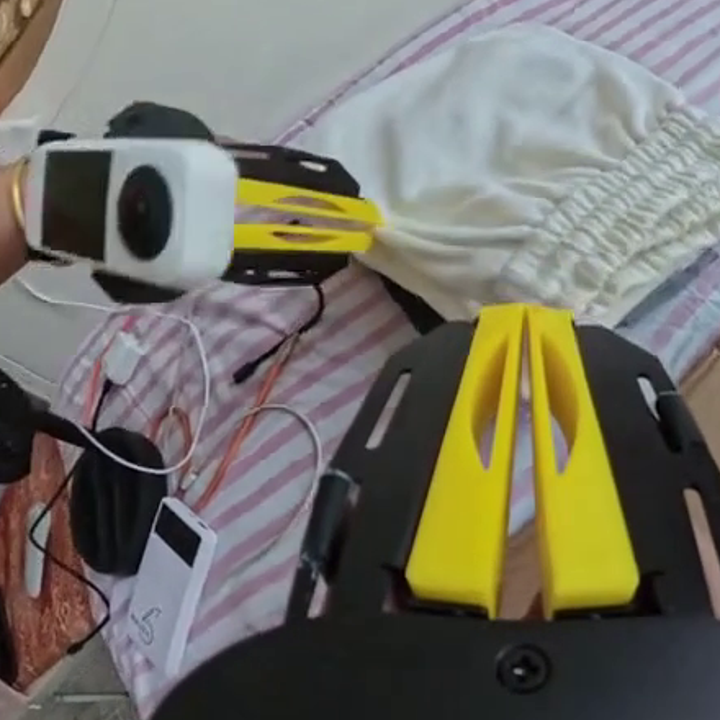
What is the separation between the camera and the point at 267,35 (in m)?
0.638

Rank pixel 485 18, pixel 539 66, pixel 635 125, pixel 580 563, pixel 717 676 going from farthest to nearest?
1. pixel 485 18
2. pixel 539 66
3. pixel 635 125
4. pixel 580 563
5. pixel 717 676

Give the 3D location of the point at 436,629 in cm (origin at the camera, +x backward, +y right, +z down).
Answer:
(-5.2, 0.7, 3.4)

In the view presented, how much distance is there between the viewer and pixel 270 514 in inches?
20.03

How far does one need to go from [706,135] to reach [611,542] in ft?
1.138

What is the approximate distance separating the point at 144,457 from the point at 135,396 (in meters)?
0.121

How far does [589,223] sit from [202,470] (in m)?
0.528

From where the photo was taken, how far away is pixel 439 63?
0.472 meters

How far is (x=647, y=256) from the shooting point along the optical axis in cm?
26.6

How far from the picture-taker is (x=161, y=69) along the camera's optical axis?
61.5cm

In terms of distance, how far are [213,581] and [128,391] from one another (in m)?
0.337

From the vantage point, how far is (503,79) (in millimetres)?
403

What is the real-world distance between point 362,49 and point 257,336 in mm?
496

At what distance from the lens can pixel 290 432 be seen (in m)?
0.526

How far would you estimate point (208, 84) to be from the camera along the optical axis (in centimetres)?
66.4

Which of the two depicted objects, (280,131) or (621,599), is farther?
(280,131)

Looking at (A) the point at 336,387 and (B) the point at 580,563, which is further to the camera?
(A) the point at 336,387

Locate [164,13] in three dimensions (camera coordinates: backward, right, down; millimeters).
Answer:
(-550, -329, -471)

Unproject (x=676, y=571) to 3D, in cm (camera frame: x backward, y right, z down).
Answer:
(-5.2, 4.3, 3.3)

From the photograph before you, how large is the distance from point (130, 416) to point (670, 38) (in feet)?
3.057

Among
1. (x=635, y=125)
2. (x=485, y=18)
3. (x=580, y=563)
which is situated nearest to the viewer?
(x=580, y=563)

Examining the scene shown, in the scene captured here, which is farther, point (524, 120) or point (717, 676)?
point (524, 120)

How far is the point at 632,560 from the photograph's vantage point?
0.057 meters
